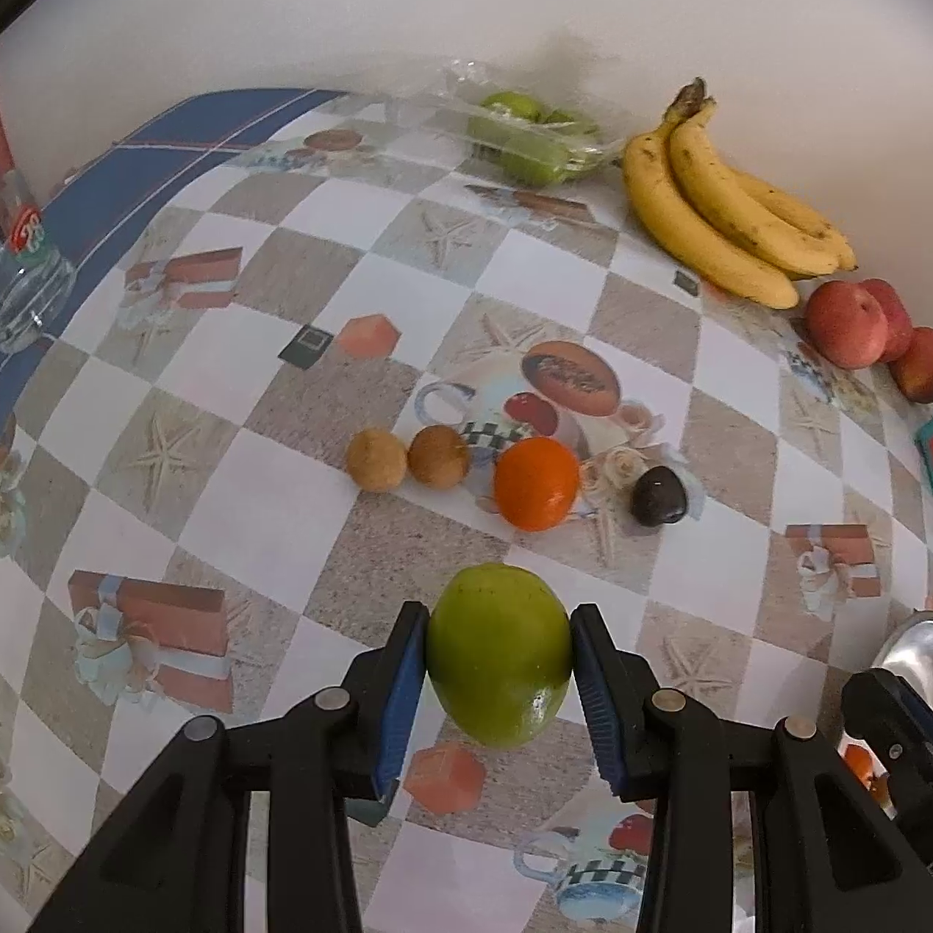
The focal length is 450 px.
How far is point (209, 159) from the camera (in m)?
0.25
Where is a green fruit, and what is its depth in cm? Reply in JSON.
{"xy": [496, 639], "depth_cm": 10.1}
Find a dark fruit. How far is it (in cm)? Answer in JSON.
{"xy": [660, 496], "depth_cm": 18.8}
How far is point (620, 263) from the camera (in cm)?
26.1
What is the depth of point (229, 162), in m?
0.24
